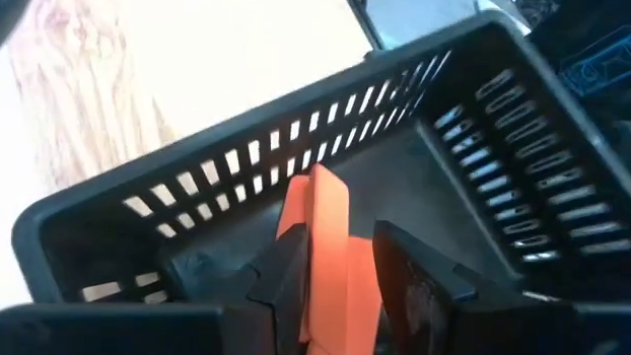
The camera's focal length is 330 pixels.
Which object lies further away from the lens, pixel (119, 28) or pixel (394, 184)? pixel (394, 184)
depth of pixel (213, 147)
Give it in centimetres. roughly 10.3cm
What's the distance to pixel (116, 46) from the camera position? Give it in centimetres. roughly 15.0cm
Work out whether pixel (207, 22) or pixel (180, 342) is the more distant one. pixel (207, 22)
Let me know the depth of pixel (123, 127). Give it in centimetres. roughly 13.6cm
